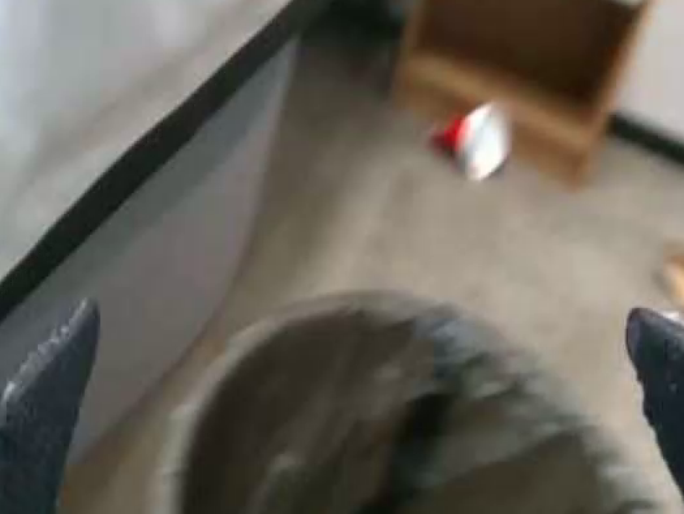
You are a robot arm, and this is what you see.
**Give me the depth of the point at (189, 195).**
Approx. 57.5 cm

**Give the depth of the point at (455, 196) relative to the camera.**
Approx. 108.2 cm

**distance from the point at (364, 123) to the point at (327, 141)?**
Approx. 11.2 cm

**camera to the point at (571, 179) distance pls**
Approx. 123.7 cm

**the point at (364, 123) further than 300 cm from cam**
No

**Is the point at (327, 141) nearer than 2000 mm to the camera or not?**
Yes

